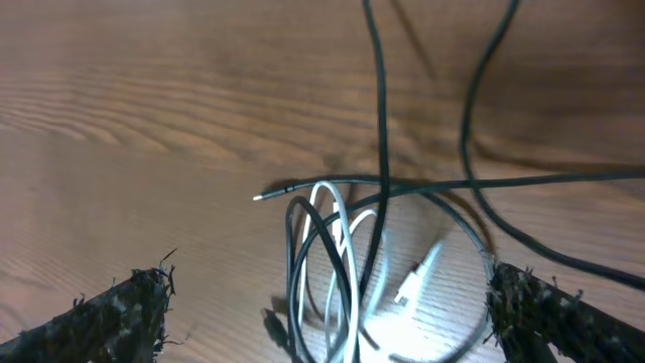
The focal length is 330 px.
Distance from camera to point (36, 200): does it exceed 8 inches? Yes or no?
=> Yes
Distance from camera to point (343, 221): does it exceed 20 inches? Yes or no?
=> No
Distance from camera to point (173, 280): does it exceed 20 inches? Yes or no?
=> No
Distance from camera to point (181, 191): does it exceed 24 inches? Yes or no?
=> No
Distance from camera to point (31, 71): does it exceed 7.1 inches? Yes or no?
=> Yes
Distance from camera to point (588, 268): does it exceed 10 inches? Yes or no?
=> No
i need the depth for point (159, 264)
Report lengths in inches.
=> 12.5 inches
